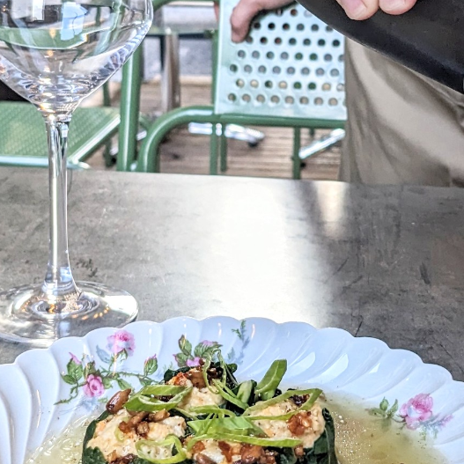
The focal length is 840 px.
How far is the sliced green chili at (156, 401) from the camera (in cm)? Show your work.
Edges: (127, 401), (187, 394)
True size ~ 2.9 cm
Apparent size = sqrt((187 - 127)**2 + (401 - 394)**2) = 60 px
Distance from the camera = focal length * true size / apparent size = 840 * 2.9 / 60 = 40.6 cm
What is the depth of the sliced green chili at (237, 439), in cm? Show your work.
Edges: (187, 441), (301, 440)
True size ~ 5.3 cm
Apparent size = sqrt((301 - 187)**2 + (441 - 440)**2) = 114 px
Distance from the camera = focal length * true size / apparent size = 840 * 5.3 / 114 = 39.1 cm
